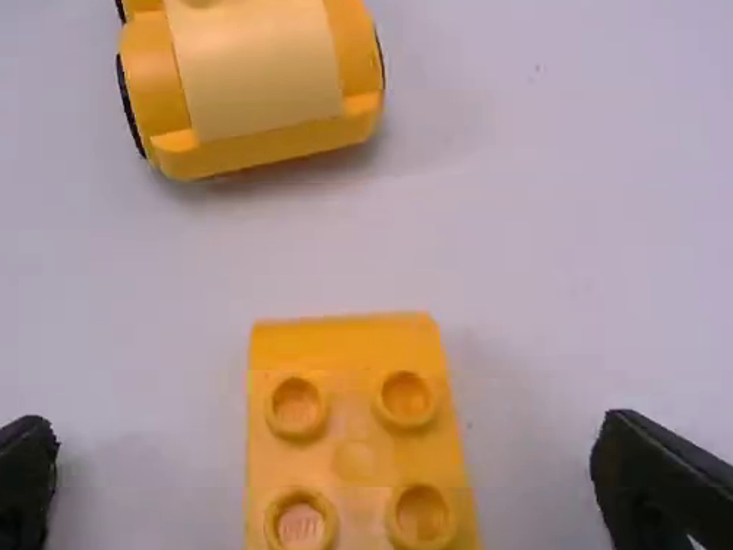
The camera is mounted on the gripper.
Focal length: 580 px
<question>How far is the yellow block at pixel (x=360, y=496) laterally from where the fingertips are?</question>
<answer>0.4 centimetres right</answer>
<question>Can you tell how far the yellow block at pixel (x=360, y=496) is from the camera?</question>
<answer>approximately 7.8 centimetres</answer>
